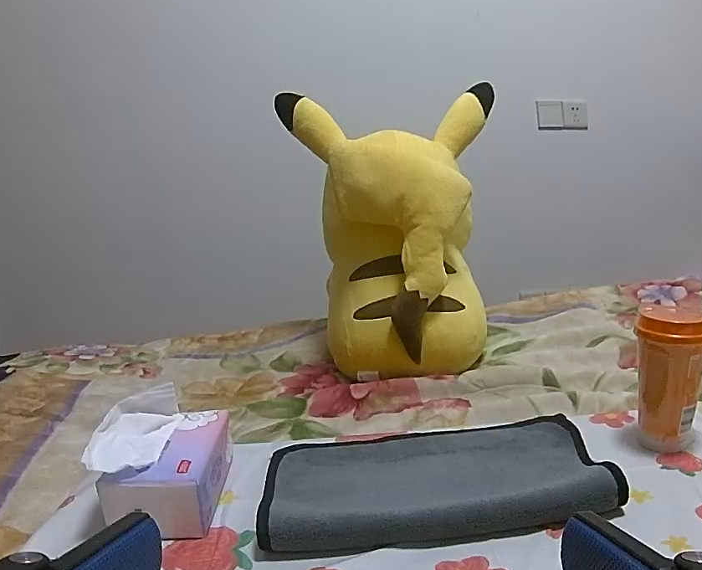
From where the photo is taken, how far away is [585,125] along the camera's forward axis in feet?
5.993

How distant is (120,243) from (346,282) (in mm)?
1178

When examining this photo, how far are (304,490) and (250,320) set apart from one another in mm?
1408

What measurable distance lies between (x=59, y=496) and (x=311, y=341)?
0.546m

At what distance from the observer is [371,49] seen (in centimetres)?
176.7

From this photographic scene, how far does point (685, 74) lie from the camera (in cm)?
179.0

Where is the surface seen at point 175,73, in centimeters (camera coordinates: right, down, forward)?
(-52.2, -64.6, 174.6)

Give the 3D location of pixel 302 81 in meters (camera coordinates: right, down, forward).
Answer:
(-0.143, -0.604, 1.774)

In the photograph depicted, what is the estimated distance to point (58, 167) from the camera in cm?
177.3

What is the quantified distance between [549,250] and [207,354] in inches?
48.70

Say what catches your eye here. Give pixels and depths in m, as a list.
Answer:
- tissue box (168,474): 0.465 m
- yellow plush toy (402,264): 0.854 m
- orange lidded cup (670,377): 0.528 m

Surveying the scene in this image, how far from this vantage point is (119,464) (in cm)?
46.8

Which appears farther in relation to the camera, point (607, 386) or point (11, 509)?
point (607, 386)

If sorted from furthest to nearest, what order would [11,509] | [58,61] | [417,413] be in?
[58,61] → [417,413] → [11,509]

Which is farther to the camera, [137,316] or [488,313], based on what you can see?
[137,316]

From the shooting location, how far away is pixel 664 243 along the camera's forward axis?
190.3 centimetres

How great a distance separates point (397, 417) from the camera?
0.729m

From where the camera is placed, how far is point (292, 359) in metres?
0.985
